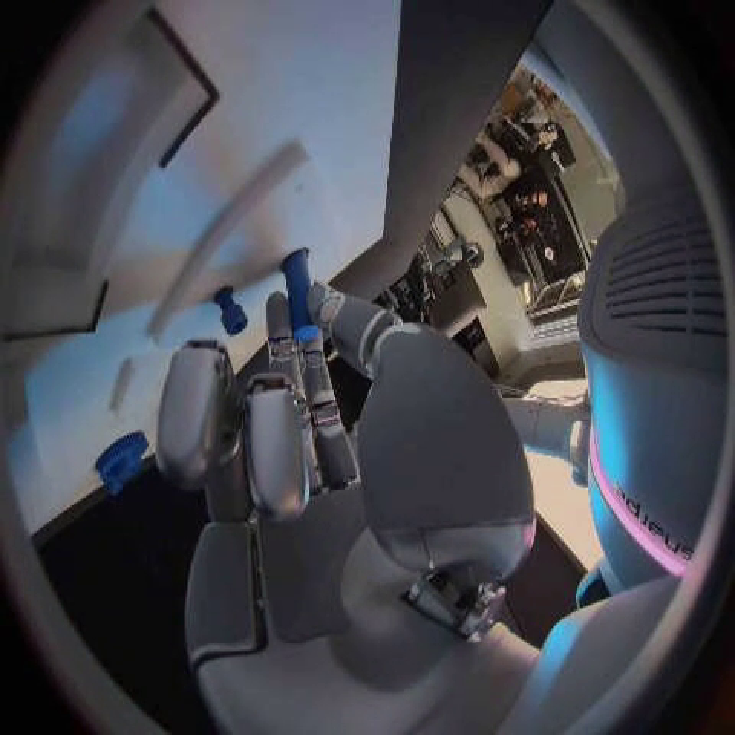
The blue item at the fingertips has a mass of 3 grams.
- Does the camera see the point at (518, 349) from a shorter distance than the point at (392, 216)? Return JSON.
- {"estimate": false}
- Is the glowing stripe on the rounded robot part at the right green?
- No, it is pink.
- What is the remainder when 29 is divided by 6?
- Five
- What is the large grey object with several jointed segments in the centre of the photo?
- It is a robotic hand.
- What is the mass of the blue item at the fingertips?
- The blue item at the fingertips has a mass of 3 grams.
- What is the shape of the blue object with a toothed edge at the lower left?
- Round, like a gear
